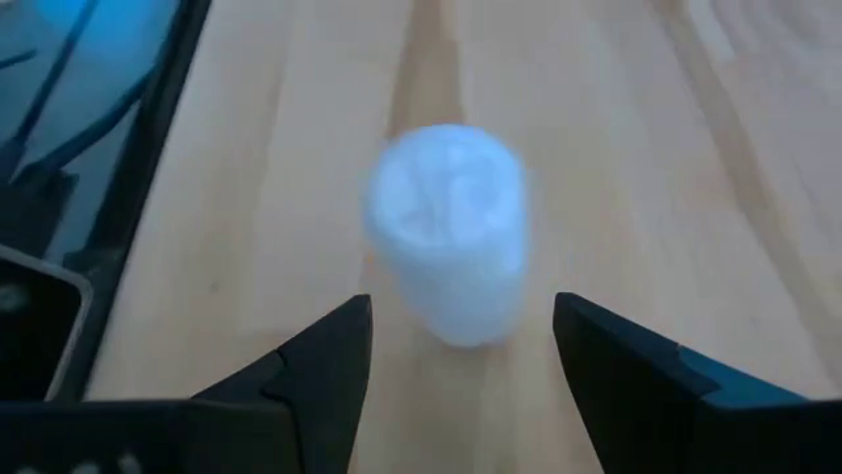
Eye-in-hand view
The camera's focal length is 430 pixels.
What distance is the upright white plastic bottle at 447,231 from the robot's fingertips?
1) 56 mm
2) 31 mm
2
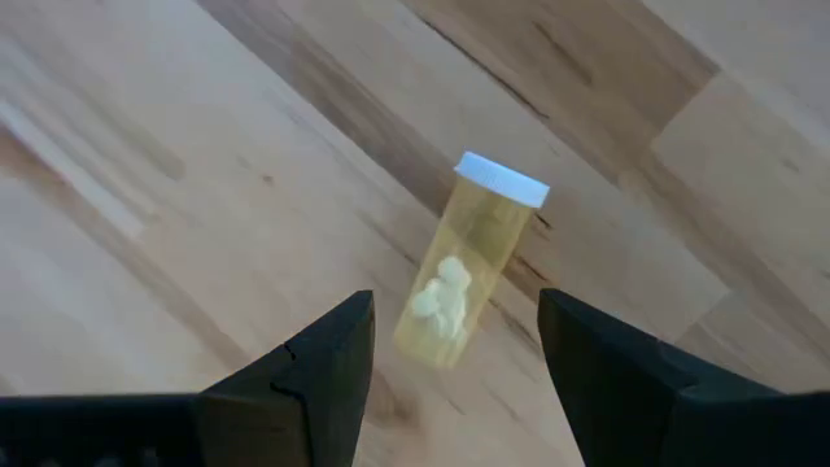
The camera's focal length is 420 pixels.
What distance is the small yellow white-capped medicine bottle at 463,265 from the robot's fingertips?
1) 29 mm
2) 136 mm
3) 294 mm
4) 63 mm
1
